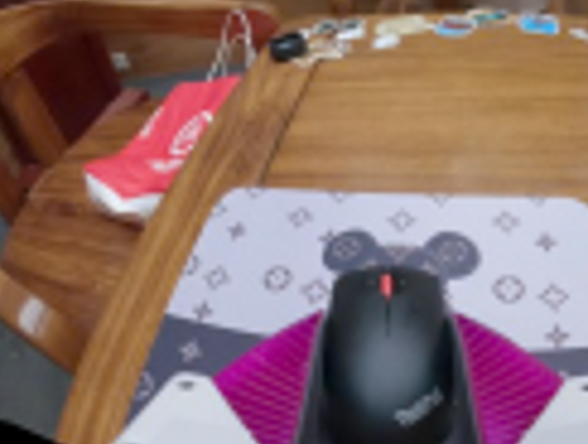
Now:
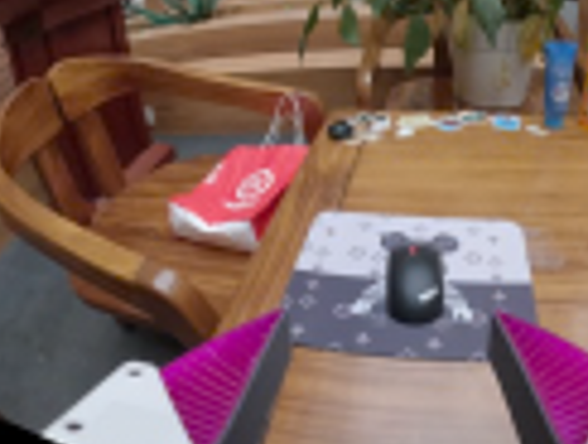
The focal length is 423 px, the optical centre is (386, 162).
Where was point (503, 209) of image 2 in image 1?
[556, 174]
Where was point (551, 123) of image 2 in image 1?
out of view
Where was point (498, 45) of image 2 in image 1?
out of view
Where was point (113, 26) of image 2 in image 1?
out of view
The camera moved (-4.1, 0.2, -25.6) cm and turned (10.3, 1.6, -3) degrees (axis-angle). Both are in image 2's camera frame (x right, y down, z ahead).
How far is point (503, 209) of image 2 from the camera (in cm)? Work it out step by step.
Same point in image 1: (556, 174)
Lens distortion: too large to triangulate
Estimated depth: about 53.6 cm
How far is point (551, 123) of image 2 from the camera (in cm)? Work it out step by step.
Same point in image 1: out of view, so can't triangulate
Estimated depth: about 73.8 cm
